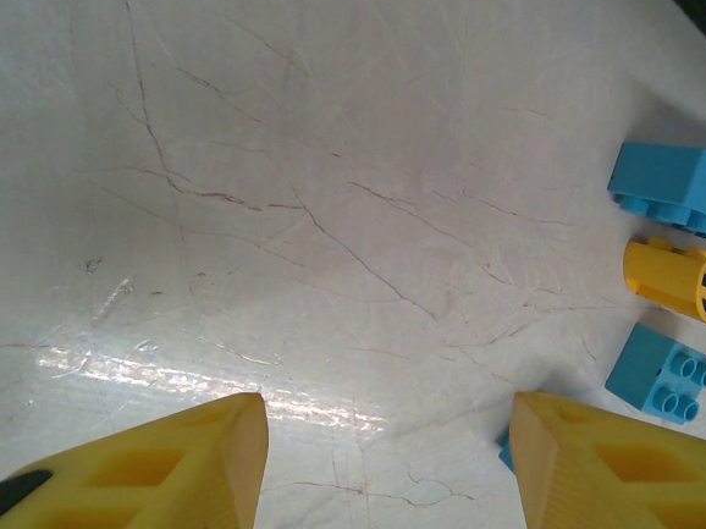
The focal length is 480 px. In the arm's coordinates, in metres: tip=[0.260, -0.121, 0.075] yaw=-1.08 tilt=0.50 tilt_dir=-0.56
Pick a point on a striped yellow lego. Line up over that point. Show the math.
Striped yellow lego: pixel (702, 288)
Going straight down, the gripper lands at: (303, 318)
Offset right in the picture ≈ 0.133 m
Offset up in the picture ≈ 0.000 m
Picture right, in the arm's axes = (cos(yaw), sin(yaw)) = (cos(-1.08), sin(-1.08)) = (0.471, -0.882)
Picture up, in the arm's axes = (-sin(yaw), cos(yaw)) = (0.882, 0.471)
Move = offset right · picture right + offset up · picture up = 0.133 · (0.471, -0.882) + 0.000 · (0.882, 0.471) = (0.063, -0.117) m
New position = tip + move = (0.260, -0.121) + (0.063, -0.117) = (0.323, -0.238) m
Length of the move = √(0.063² + (-0.117)²) = 0.133 m
Lined up to begin with (within 0.02 m)? 0.133 ≥ 0.02, so no
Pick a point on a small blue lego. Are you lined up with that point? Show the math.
Small blue lego: pixel (660, 370)
Going straight down, the gripper lands at: (303, 318)
Offset right in the picture ≈ 0.137 m
Offset up in the picture ≈ -0.039 m
Picture right, in the arm's axes = (cos(yaw), sin(yaw)) = (cos(-1.08), sin(-1.08)) = (0.471, -0.882)
Picture up, in the arm's axes = (-sin(yaw), cos(yaw)) = (0.882, 0.471)
Move = offset right · picture right + offset up · picture up = 0.137 · (0.471, -0.882) + (-0.039) · (0.882, 0.471) = (0.030, -0.139) m
New position = tip + move = (0.260, -0.121) + (0.030, -0.139) = (0.290, -0.260) m
Length of the move = √(0.030² + (-0.139)²) = 0.142 m
Lined up (within 0.02 m)? 0.142 ≥ 0.02, so no
